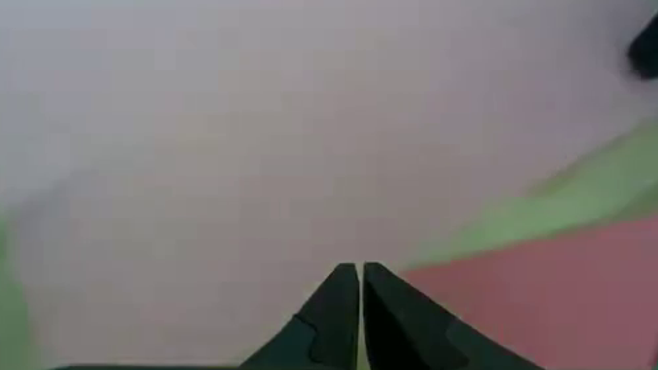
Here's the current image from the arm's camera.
> what is distance of point (205, 342) to the camera
Its depth is about 11.9cm.
> depth of point (304, 179)
Roughly 13.3cm from the viewpoint.
> Which is further off, point (464, 75) or point (504, 350)?
Point (464, 75) is the farther one.
> Is point (270, 4) in excess of 28cm from the lens? True or false?
false
> Depth to point (223, 54), please.
Point (223, 54) sits about 14.7cm away.
> What's the z-distance of point (513, 35) from the camera?
14.5cm.
> Distance of point (304, 179) relative to point (223, 54)?
~5.3cm
